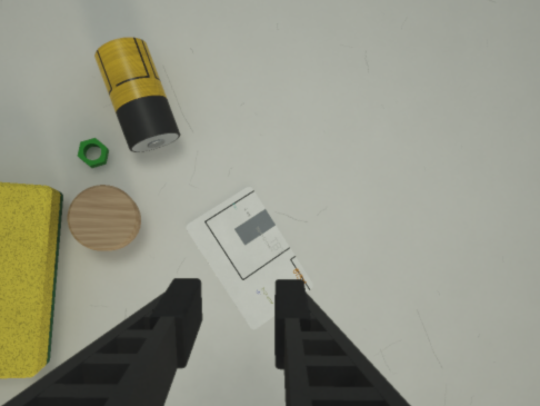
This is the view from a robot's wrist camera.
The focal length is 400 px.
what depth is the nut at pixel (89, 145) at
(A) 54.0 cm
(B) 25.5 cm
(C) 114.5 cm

B

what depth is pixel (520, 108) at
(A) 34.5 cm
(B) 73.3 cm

A

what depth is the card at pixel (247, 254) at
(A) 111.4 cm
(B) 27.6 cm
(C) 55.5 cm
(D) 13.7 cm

B

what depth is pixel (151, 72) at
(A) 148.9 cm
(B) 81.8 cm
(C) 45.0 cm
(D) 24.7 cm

D

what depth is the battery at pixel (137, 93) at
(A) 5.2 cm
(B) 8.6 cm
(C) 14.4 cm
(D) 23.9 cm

D

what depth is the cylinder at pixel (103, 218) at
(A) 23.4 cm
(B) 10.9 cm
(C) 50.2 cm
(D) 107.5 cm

A

